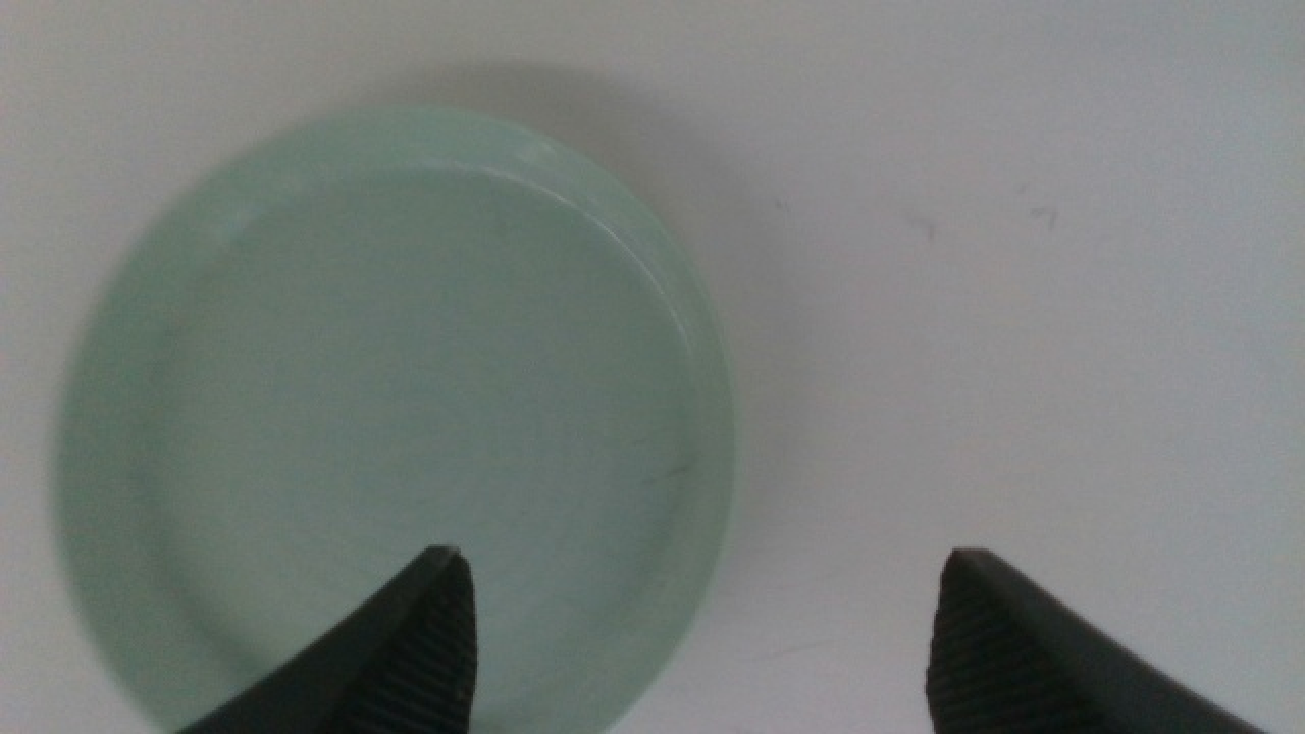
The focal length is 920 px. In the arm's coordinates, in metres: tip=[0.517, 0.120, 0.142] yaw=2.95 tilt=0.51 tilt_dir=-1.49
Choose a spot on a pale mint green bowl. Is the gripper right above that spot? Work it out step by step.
Pale mint green bowl: pixel (388, 408)
Where the gripper would land: (751, 551)
Gap right in the image ≈ -0.099 m
Gap up in the image ≈ 0.038 m
Image right, in the arm's axes = (cos(yaw), sin(yaw)) = (cos(2.95), sin(2.95)) = (-0.982, 0.190)
Image up, in the arm's axes = (-sin(yaw), cos(yaw)) = (-0.190, -0.982)
Move = gap right × image right + gap up × image up = -0.099 × (-0.982, 0.190) + 0.038 × (-0.190, -0.982) = (0.090, -0.056) m
New position = tip + move = (0.517, 0.120) + (0.090, -0.056) = (0.607, 0.064) m
Length of the move = √(0.090² + (-0.056)²) = 0.106 m
Lined up (within 0.02 m)? 0.106 ≥ 0.02, so no
